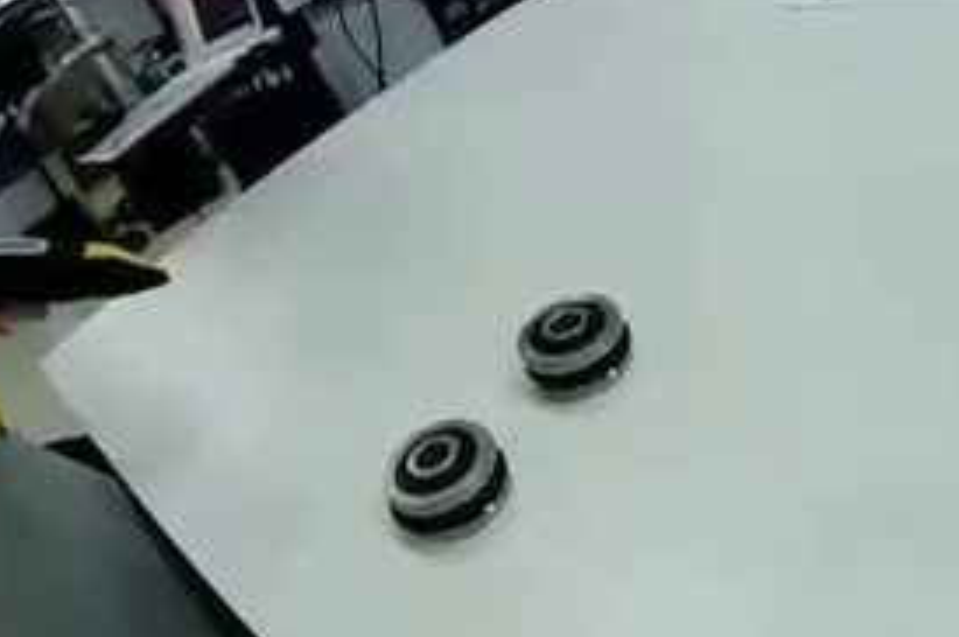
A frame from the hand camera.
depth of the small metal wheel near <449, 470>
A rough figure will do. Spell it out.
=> ten inches
